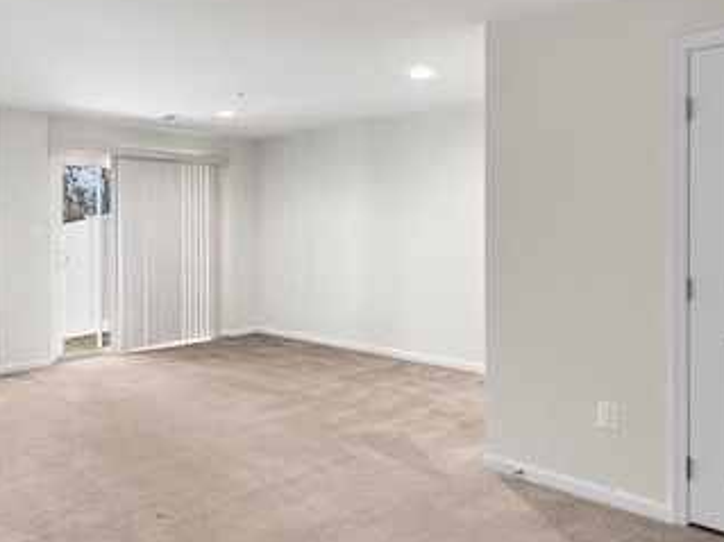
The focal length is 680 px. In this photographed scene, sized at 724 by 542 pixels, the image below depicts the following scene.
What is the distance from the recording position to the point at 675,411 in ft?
10.5

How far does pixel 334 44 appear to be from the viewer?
3.86 m

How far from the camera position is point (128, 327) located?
6.89 m

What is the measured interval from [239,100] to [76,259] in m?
2.59

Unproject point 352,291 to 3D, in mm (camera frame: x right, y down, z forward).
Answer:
(-128, 190, 7276)

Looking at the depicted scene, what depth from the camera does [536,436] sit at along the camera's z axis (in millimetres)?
3654

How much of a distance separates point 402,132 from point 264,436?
3.51 meters

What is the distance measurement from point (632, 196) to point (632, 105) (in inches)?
16.4

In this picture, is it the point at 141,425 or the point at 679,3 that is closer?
the point at 679,3

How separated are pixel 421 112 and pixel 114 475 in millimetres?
4314

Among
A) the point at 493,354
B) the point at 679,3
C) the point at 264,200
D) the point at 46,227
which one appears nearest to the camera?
the point at 679,3

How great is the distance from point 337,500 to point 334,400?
1.85 metres

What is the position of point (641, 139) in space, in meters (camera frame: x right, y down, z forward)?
(1.25, -0.61, 3.20)

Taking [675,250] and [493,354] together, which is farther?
[493,354]

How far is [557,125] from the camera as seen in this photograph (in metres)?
3.43

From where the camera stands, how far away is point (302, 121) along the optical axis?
6.83 meters

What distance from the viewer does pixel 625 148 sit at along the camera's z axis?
325 centimetres

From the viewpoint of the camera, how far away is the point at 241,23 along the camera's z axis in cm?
338

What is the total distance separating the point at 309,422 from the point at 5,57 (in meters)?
3.07

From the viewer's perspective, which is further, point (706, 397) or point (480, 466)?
point (480, 466)

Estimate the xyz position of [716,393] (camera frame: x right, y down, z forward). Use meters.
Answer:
(1.47, 0.49, 3.13)

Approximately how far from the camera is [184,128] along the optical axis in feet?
23.5

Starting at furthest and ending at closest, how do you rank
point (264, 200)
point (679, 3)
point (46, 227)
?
point (264, 200), point (46, 227), point (679, 3)
